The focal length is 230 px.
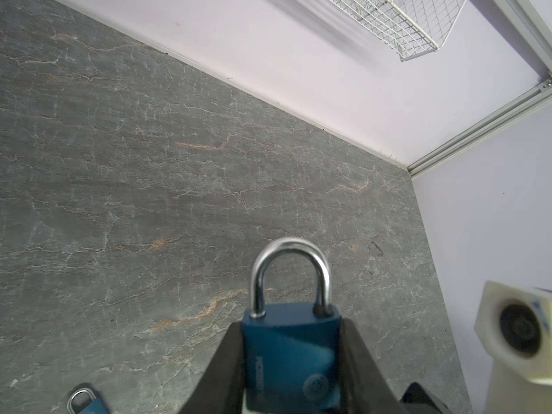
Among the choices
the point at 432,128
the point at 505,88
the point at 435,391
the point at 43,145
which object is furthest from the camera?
the point at 432,128

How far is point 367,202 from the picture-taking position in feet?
1.98

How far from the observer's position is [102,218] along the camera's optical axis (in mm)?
322

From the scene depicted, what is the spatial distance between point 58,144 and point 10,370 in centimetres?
24.8

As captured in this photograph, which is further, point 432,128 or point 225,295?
point 432,128

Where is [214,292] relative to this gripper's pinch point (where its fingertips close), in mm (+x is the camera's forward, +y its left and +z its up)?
(255, 94, -68)

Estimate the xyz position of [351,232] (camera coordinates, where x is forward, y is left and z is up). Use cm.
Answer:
(53.1, -17.5, -5.4)

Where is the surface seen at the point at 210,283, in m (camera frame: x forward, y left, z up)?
(0.352, 0.097, -0.106)

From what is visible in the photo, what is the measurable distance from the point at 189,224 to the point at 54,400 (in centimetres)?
21.8

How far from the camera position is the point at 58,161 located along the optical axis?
32.5cm

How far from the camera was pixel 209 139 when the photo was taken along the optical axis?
0.45 m

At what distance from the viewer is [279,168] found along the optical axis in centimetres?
50.3

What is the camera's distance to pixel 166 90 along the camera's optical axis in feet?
1.46

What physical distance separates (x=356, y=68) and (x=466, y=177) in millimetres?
445

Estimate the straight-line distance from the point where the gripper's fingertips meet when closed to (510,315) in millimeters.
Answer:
100

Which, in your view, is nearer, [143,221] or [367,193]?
[143,221]

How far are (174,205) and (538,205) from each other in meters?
0.78

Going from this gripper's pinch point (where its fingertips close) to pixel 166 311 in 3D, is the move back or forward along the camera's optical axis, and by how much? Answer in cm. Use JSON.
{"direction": "forward", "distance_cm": 22.0}

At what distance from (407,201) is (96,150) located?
0.75 m

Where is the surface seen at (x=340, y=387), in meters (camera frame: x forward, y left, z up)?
(0.079, -0.022, -0.057)

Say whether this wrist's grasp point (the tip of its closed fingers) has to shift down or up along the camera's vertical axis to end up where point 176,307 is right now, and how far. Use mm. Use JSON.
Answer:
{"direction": "down", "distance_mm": 77}

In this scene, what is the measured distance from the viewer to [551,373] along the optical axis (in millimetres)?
82

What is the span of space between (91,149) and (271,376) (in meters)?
0.41

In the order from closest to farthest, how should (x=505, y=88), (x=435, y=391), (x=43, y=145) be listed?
(x=43, y=145)
(x=435, y=391)
(x=505, y=88)

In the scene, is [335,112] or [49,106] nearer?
[49,106]

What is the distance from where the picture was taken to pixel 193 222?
1.230 ft

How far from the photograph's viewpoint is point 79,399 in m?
0.25
